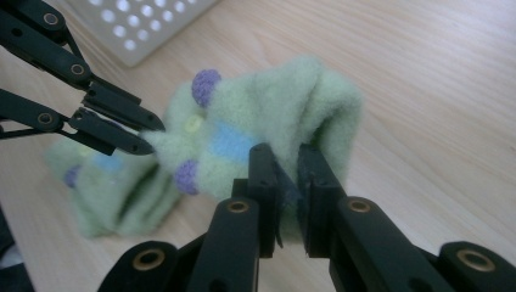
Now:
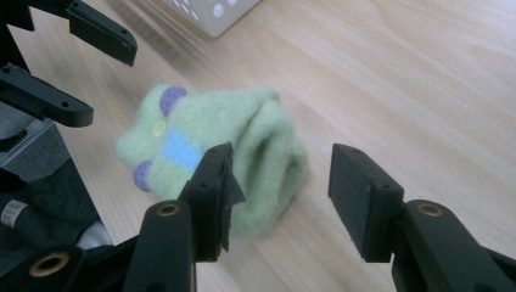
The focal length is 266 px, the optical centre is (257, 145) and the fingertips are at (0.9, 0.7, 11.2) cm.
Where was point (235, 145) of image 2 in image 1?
[100, 168]
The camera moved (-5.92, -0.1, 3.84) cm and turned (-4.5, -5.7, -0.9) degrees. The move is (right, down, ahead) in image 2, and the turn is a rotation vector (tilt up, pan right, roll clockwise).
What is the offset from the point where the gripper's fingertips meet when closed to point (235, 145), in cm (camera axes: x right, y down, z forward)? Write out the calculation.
Match in image 1: (100, 168)
Lens distortion: small
With the camera's turn undone = (100, 168) rotated by (4.5, 5.7, 0.9) degrees = (134, 144)
Shift in x = 134 - 235 = -101 px
Pixels from centre = 134 - 257 = -123 px
Depth = (focal length * move right - pixels from centre * move ahead) / shift = (266 * (-5.92) - (-123) * 3.84) / (-101) = (-1574.72 - (-472.32)) / (-101) = -1102.4 / (-101) = 10.9 cm
Right of the camera = (x - centre x) * depth / focal length = (235 - 257) * 10.9 / 266 = -0.9 cm
Down from the camera = (y - centre y) * depth / focal length = (145 - 145) * 10.9 / 266 = 0.0 cm
From the fingertips = (right, down, depth) - fingertips = (-0.9, 0.0, 10.9) - (0.9, 0.7, 11.2) = (-1.8, -0.7, -0.3) cm
Would closing now pinch that exact spot? yes
